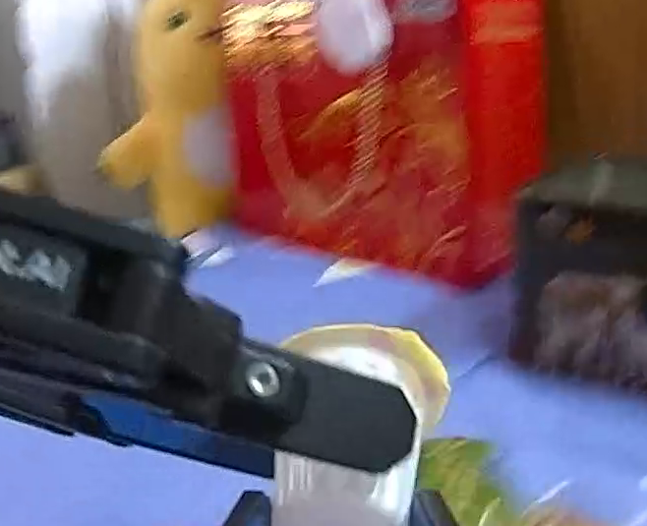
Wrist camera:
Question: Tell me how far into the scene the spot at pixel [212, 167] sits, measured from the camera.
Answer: 59.4 cm.

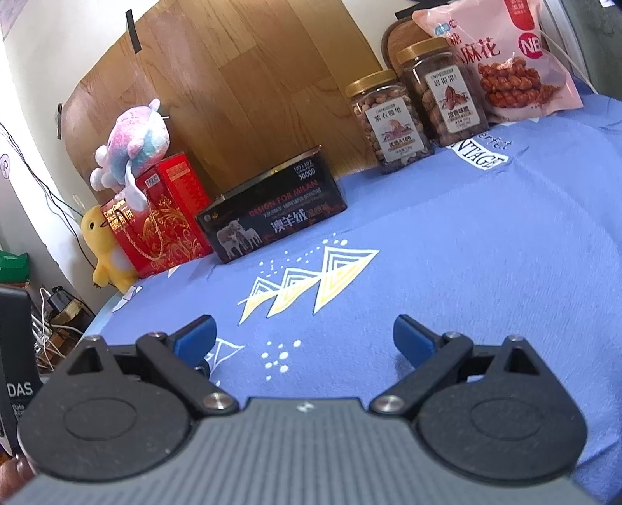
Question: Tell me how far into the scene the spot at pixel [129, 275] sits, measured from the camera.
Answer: 58.9 cm.

